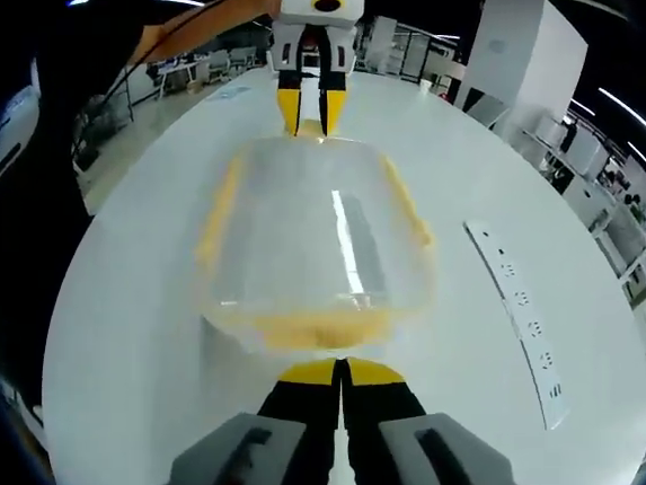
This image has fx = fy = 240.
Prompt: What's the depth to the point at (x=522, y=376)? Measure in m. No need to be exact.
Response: 0.15

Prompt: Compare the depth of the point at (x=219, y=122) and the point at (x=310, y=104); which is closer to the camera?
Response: point at (x=219, y=122)

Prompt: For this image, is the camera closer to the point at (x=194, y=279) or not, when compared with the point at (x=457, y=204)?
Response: Yes

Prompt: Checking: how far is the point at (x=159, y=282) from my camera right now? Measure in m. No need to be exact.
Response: 0.20

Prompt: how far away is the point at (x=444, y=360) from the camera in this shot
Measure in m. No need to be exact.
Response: 0.17

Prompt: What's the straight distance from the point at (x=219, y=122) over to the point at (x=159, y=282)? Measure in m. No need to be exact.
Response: 0.45

